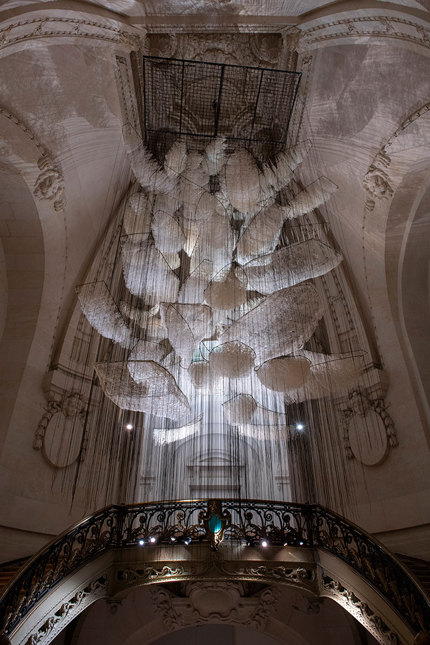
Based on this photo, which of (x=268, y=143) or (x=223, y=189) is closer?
(x=223, y=189)

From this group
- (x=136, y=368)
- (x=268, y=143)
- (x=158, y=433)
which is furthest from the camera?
(x=268, y=143)

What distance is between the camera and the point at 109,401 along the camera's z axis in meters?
6.96

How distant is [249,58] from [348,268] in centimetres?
391

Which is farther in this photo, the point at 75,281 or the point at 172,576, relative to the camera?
the point at 75,281

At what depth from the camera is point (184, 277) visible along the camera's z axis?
7.71 m

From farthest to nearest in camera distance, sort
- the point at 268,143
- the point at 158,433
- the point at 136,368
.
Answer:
the point at 268,143
the point at 158,433
the point at 136,368

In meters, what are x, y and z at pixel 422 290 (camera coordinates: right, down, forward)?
(3.46, -0.54, 7.26)

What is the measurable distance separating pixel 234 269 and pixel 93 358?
4.10 metres

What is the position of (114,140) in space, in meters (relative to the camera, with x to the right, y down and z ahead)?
(-1.66, -3.02, 7.20)

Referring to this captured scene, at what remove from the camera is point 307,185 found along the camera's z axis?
25.6 feet

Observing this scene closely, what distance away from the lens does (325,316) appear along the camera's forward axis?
8273 mm

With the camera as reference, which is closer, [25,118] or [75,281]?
[25,118]

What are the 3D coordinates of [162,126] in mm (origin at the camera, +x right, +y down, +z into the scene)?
(-866, -3233, 7180)

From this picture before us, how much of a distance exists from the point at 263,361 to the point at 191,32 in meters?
4.54

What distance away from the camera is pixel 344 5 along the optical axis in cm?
498

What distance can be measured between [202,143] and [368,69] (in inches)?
112

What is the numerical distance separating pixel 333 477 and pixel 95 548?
12.2 ft

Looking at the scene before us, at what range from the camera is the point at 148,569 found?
496cm

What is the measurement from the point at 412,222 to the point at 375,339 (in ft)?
6.58

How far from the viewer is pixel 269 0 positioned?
5281 mm

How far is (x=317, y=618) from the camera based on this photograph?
679 cm

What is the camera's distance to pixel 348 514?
21.3 ft
